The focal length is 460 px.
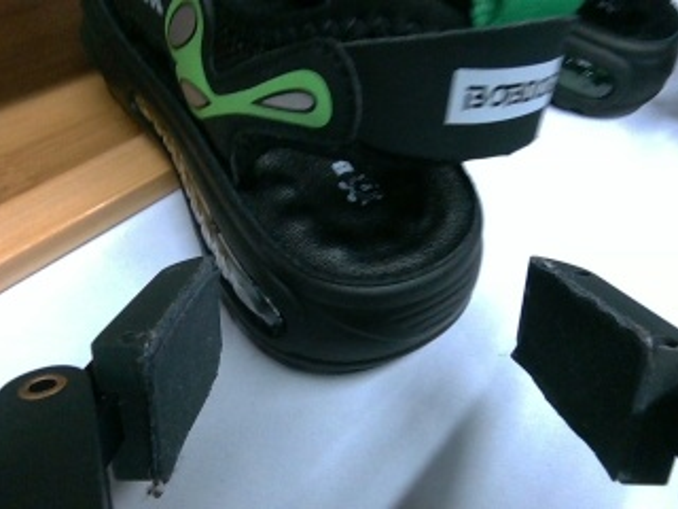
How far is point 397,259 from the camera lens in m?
0.104

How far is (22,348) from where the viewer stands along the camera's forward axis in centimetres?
11.2

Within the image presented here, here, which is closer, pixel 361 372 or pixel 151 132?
pixel 361 372

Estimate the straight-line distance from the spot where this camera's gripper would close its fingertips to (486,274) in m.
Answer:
0.046

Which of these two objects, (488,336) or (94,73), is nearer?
(488,336)

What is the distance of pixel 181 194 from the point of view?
5.78 inches

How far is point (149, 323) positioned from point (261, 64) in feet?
0.177

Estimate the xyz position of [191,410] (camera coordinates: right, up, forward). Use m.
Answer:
(-0.025, -0.026, 0.076)

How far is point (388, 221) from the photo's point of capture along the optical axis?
0.110m

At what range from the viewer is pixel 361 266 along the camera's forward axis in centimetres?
10.2

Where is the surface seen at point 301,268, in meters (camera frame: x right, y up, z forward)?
(-0.008, -0.003, 0.099)

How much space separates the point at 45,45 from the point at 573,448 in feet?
0.753

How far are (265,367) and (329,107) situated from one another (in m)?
0.066

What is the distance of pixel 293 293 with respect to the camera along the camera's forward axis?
0.330ft

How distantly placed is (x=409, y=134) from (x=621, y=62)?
5.63 inches

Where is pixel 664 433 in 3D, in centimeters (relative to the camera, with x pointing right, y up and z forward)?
(4.7, -2.6, 6.7)

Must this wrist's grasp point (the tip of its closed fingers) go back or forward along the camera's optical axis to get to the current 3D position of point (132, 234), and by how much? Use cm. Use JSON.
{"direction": "forward", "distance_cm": 2.3}

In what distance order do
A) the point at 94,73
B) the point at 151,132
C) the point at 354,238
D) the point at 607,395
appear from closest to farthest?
the point at 607,395 < the point at 354,238 < the point at 151,132 < the point at 94,73

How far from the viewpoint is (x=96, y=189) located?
134 millimetres

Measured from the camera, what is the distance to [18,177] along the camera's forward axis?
0.453ft

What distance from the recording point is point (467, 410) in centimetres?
11.4

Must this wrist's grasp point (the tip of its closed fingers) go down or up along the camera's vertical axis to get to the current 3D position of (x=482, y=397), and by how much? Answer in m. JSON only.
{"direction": "down", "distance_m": 0.030}

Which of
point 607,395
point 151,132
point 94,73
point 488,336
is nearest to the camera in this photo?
point 607,395

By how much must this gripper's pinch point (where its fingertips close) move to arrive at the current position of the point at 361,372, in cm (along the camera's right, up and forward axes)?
(-0.2, -2.4, 0.5)

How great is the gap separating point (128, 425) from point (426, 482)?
6.9 centimetres

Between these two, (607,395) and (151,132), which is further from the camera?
(151,132)
